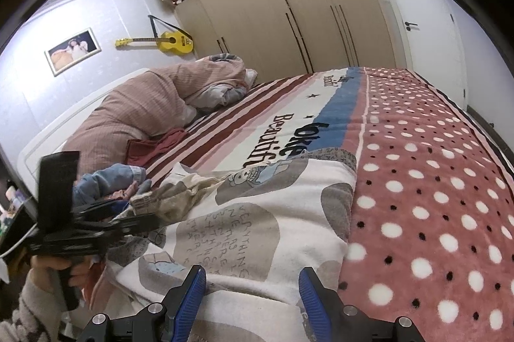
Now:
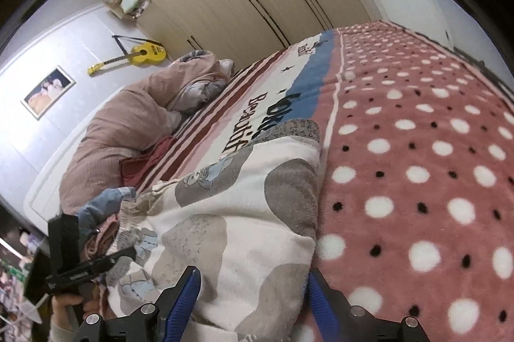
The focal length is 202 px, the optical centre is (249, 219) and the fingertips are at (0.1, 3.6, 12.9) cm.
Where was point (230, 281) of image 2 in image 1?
[284, 268]
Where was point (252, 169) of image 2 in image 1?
[309, 179]
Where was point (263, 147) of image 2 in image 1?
[317, 164]
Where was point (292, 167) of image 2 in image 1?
[343, 189]
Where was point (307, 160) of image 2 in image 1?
[352, 187]
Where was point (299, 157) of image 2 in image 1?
[348, 182]
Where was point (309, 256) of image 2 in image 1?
[342, 257]
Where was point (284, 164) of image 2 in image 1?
[337, 184]
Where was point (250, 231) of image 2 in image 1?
[305, 230]
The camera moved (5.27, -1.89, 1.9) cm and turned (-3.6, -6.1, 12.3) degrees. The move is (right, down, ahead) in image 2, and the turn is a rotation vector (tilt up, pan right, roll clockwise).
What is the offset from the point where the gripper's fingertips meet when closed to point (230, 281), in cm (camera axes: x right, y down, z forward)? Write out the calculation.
Match in image 1: (284, 268)
Lens distortion: small
With the camera's turn undone = (284, 268) rotated by (3.6, 6.1, -12.3) degrees = (314, 245)
Parallax in x = 314 - 230 = 84 px
Pixels from centre = 314 - 249 = 65 px
Depth = (focal length × move right - pixels from centre × move ahead) / parallax = (202 × 5.27 - 65 × 1.9) / 84 = (1064.54 - 123.5) / 84 = 941.04 / 84 = 11.2 cm
Right of the camera = (x - centre x) × depth / focal length = (230 - 249) × 11.2 / 202 = -1.1 cm
Down from the camera = (y - centre y) × depth / focal length = (281 - 219) × 11.2 / 202 = 3.4 cm
From the fingertips = (right, down, depth) - fingertips = (-1.1, 3.4, 11.2) - (0.1, 3.6, 12.9) = (-1.2, -0.2, -1.7) cm
If I closed now, would that point be between the fingertips? yes
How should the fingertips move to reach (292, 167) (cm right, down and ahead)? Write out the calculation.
Match in image 1: (343, 189)
Lens distortion: too large to triangulate
Depth by eye ≈ 12.8 cm
Right of the camera = (x - centre x) × depth / focal length = (292 - 249) × 12.8 / 202 = 2.7 cm
Down from the camera = (y - centre y) × depth / focal length = (167 - 219) × 12.8 / 202 = -3.3 cm
From the fingertips = (right, down, depth) - fingertips = (2.7, -3.3, 12.8) - (0.1, 3.6, 12.9) = (2.6, -6.9, -0.1) cm
If I closed now, would that point be between the fingertips? no
